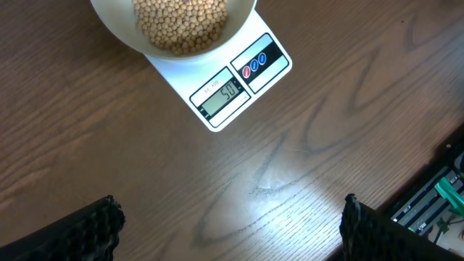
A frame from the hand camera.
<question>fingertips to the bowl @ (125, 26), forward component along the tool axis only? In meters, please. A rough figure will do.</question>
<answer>about 0.21 meters</answer>
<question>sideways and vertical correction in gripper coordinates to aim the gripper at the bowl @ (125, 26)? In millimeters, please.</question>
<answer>left 119 millimeters / up 62 millimeters</answer>
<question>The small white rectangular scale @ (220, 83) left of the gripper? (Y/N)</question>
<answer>Y</answer>
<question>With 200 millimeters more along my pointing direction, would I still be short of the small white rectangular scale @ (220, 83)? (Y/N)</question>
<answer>Y</answer>
